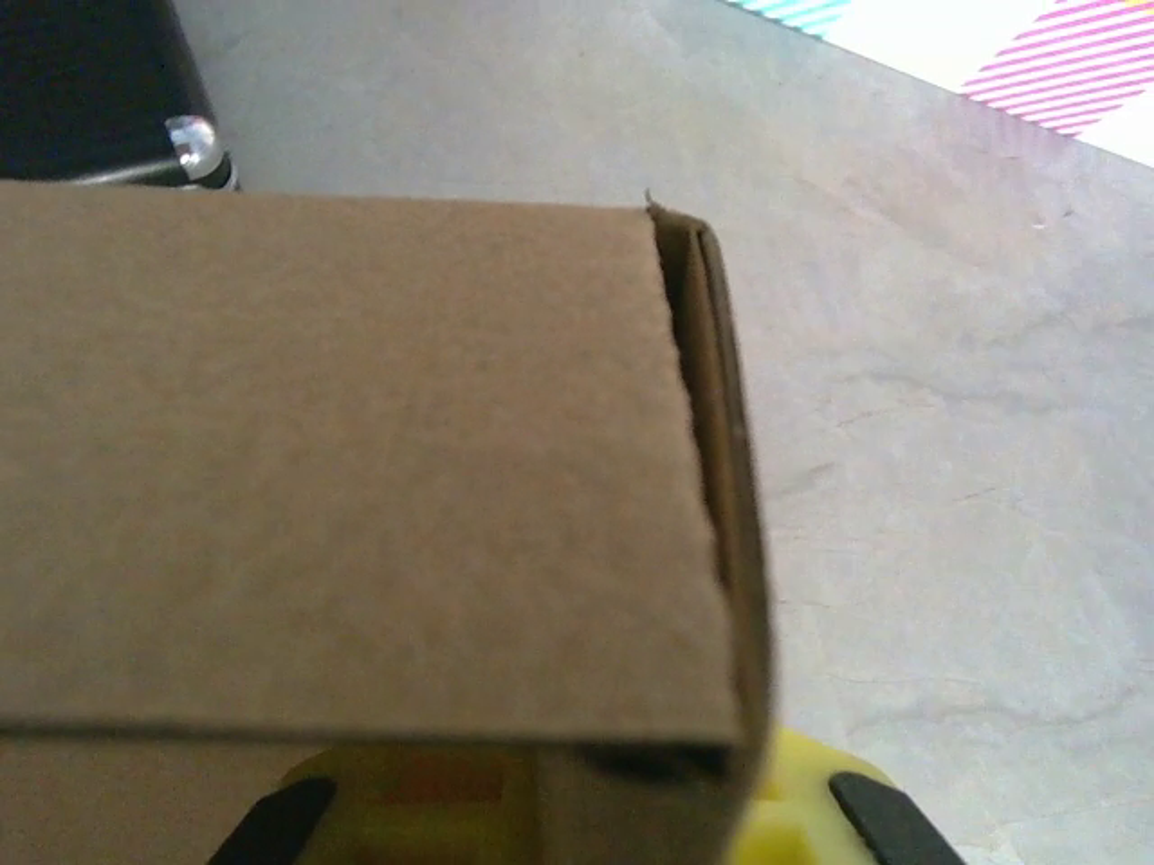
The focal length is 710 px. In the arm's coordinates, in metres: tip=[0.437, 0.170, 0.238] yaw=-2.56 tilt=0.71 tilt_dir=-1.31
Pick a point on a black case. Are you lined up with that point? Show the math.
Black case: pixel (101, 91)
Going straight down, the gripper lands at: (442, 622)
Error right in the image ≈ -0.130 m
Error up in the image ≈ 0.185 m
Image right, in the arm's axes = (cos(yaw), sin(yaw)) = (cos(-2.56), sin(-2.56)) = (-0.836, -0.549)
Image up, in the arm's axes = (-sin(yaw), cos(yaw)) = (0.549, -0.836)
Move = error right × image right + error up × image up = -0.130 × (-0.836, -0.549) + 0.185 × (0.549, -0.836) = (0.210, -0.083) m
Goal = tip + move = (0.437, 0.170) + (0.210, -0.083) = (0.647, 0.087) m
Distance to move = √(0.210² + (-0.083)²) = 0.226 m
Lined up (within 0.02 m)? 0.226 ≥ 0.02, so no
